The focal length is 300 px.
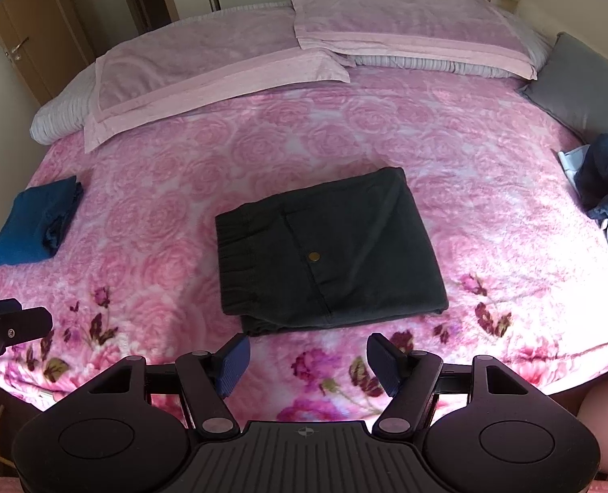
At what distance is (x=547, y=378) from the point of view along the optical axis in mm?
303

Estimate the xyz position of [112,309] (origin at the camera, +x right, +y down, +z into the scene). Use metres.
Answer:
(-0.321, 0.099, 0.422)

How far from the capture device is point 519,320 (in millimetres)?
354

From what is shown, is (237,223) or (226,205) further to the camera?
(226,205)

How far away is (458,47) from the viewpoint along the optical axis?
2.040 ft

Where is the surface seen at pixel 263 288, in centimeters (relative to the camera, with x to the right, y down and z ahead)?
(-4.9, 5.0, 35.8)

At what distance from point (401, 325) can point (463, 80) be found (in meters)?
0.786

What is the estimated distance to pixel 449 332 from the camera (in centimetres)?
36.1

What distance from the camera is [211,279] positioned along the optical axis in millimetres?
439

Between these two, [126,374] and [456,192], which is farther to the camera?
[456,192]

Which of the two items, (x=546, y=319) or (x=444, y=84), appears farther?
(x=444, y=84)

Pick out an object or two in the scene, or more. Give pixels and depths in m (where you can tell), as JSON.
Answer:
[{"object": "folded blue garment", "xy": [33, 226]}, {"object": "pink rose-patterned bedspread", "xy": [154, 238], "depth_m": 0.495}]

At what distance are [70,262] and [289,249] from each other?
471 mm

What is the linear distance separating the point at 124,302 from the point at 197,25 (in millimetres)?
804

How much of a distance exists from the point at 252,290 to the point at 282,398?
0.143 m

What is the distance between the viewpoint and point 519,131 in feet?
1.951

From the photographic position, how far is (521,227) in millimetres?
446

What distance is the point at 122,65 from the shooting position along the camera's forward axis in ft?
2.048
